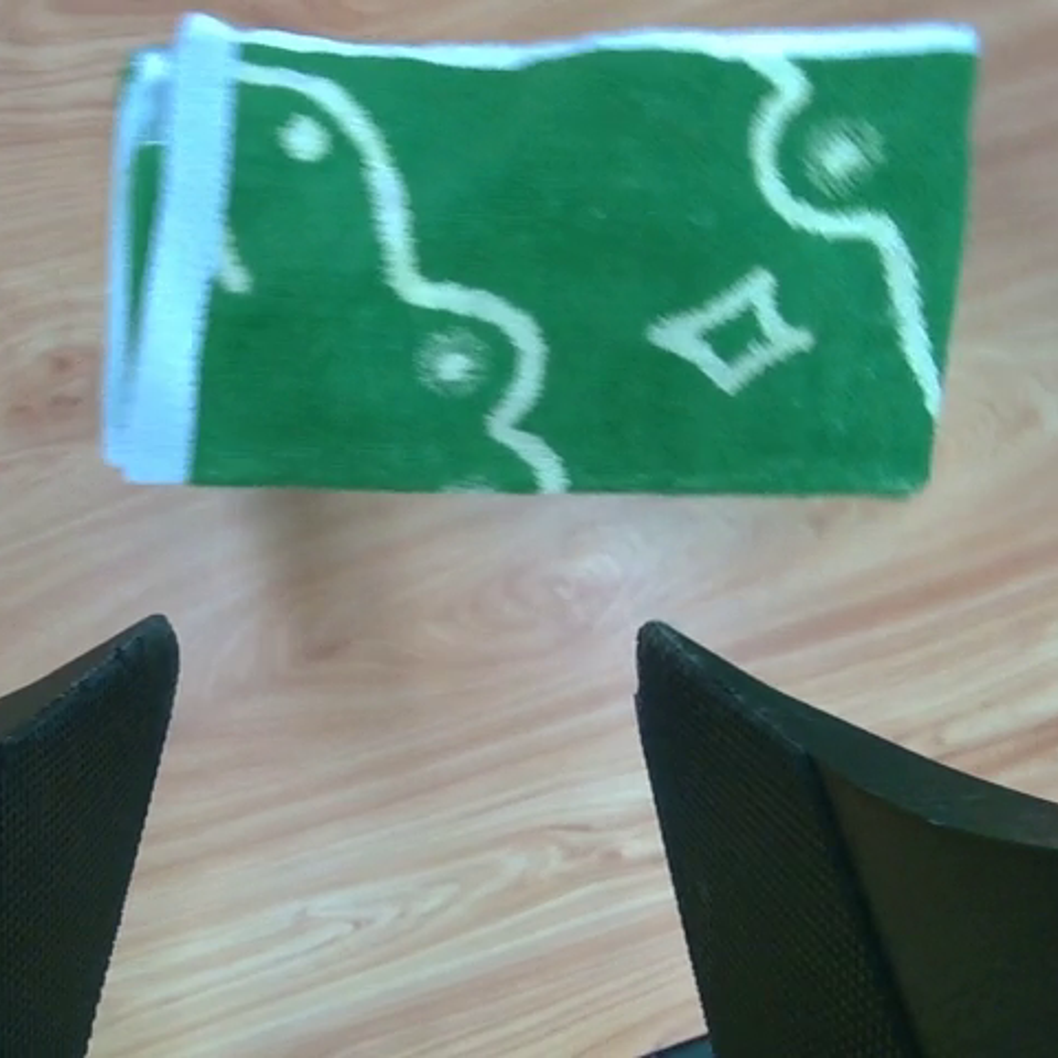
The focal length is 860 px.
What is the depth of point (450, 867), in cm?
28.1
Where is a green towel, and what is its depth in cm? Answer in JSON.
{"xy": [651, 258], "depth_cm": 25.0}
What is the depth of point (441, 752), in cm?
27.7
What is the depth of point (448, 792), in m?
0.279
